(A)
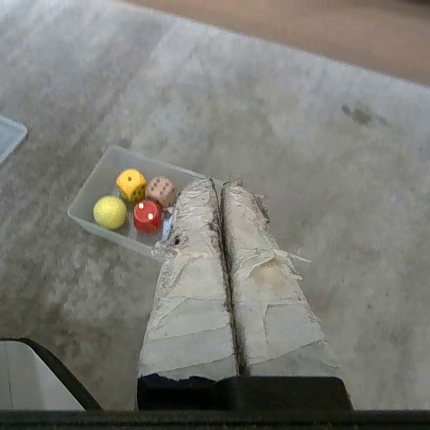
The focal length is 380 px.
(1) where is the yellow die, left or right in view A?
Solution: left
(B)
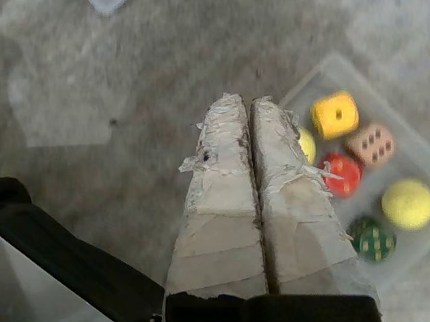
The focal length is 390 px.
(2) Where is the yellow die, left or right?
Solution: right
